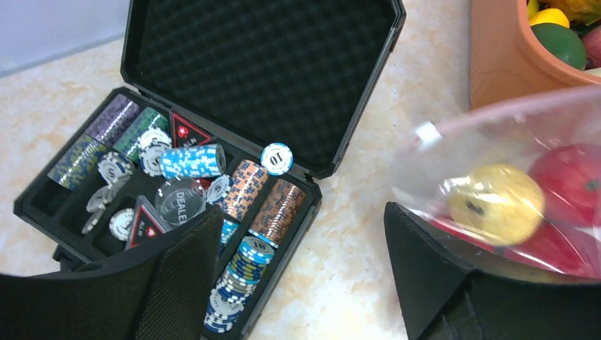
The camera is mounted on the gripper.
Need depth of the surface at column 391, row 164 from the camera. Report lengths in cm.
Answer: 43.2 cm
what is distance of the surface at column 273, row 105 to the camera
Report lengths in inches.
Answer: 15.3 in
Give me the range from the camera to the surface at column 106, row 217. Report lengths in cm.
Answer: 36.2 cm
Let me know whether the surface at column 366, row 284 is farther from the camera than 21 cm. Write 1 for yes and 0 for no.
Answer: 1
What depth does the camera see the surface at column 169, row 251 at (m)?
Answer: 0.089 m
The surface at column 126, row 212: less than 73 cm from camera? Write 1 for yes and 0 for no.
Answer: 1
